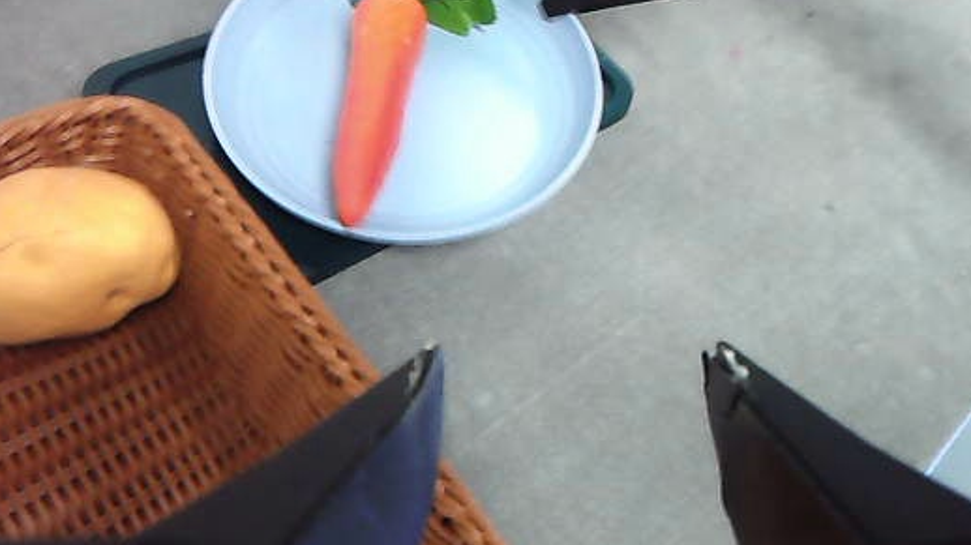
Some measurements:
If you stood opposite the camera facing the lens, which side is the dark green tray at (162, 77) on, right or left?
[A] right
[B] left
[A] right
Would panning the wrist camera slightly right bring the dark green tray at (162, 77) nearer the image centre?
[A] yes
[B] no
[B] no
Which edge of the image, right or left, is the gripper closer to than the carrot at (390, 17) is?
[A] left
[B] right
[B] right
